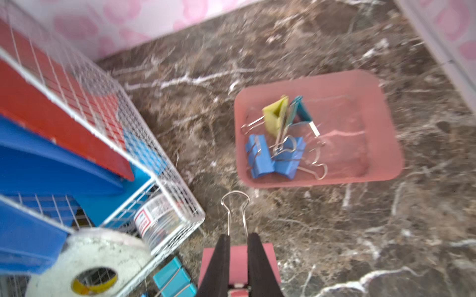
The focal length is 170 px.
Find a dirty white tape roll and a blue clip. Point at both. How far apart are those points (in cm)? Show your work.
Dirty white tape roll: at (98, 246), depth ≈ 17.4 cm
Blue clip: at (260, 161), depth ≈ 21.7 cm
Difference in the image plane ≈ 19.4 cm
Depth difference = 21.7 − 17.4 = 4.3 cm
Distance = √(difference in the image plane² + depth difference²) = √(19.4² + 4.3²) = 19.9 cm
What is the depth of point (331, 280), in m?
0.195
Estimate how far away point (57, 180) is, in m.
0.180
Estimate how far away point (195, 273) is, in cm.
22.3
